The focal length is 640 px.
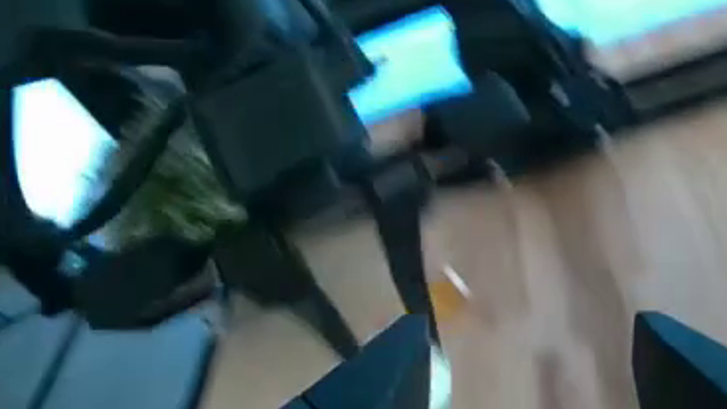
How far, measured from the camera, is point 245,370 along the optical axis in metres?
0.618

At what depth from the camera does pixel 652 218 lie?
0.506 metres

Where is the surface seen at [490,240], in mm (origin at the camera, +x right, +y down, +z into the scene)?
(118, 33, 581)

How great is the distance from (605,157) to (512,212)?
104 millimetres

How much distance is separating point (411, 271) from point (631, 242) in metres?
0.313

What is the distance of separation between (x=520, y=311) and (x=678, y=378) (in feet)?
1.447

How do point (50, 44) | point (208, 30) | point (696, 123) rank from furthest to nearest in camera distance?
point (696, 123) > point (208, 30) > point (50, 44)

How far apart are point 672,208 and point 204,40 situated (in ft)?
1.351

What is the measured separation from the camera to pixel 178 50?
0.238 meters

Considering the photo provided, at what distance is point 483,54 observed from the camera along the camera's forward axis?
1.855 ft

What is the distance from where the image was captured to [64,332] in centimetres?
240.3

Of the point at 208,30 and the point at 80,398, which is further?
the point at 80,398

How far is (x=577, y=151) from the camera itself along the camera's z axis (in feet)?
1.984

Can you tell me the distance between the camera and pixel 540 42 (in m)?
0.562

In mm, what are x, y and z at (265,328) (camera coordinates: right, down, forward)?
(-91, 121, 644)

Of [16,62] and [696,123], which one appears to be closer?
[16,62]

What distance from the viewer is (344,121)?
247mm

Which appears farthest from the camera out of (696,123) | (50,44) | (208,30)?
(696,123)

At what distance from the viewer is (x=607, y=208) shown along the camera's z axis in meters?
0.538

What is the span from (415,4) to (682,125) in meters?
0.467

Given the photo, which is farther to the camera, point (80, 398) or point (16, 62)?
point (80, 398)

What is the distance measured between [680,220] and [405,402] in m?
0.484

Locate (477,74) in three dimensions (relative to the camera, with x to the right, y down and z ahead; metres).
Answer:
(0.105, -0.119, 0.579)
